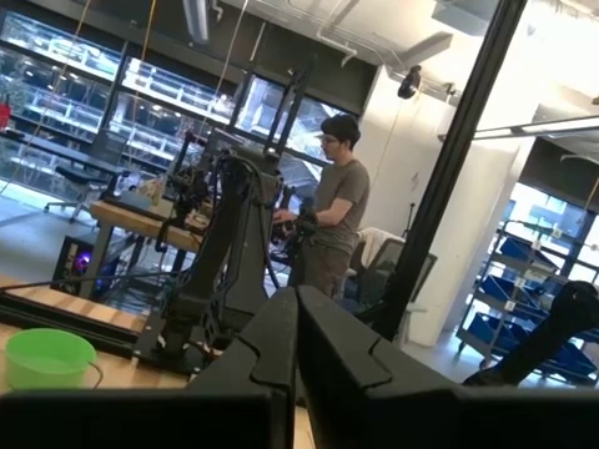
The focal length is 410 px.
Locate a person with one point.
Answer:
[336,198]

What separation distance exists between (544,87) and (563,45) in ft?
1.686

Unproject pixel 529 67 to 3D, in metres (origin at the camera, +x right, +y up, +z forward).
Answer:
(1.904, 1.305, 3.536)

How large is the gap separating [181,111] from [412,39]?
7.685 ft

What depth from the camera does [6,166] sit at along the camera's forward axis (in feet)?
12.681

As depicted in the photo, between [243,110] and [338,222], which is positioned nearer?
[338,222]

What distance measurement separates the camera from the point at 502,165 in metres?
3.798

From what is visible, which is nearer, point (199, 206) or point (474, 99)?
point (474, 99)

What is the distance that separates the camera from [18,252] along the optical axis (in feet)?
9.370

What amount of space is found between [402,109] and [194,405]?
15.802 feet

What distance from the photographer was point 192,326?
726 millimetres

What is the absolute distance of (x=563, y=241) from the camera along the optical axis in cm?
453.7

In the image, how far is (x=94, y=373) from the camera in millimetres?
601

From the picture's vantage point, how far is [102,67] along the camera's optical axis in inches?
154.02

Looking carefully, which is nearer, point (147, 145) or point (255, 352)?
point (255, 352)

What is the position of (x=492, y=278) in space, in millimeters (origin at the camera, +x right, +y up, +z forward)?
(1988, -565, 4374)

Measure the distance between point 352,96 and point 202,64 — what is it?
1655 mm

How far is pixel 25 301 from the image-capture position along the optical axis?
0.700 meters
